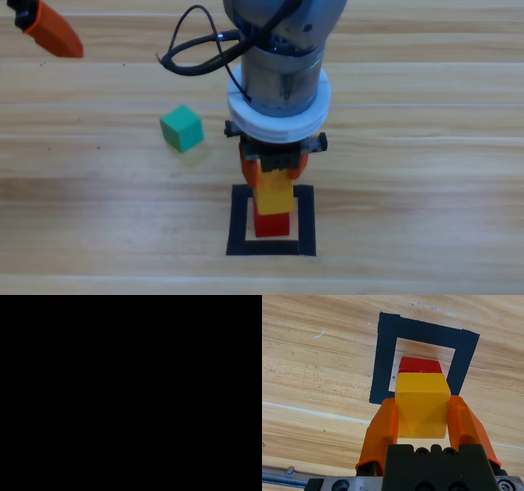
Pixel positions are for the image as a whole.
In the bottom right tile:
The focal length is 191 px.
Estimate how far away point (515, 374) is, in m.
0.211
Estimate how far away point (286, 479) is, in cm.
26.9
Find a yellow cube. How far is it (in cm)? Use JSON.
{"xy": [422, 399], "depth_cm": 13.3}
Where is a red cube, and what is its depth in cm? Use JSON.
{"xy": [420, 365], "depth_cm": 18.6}
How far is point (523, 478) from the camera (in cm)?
28.3
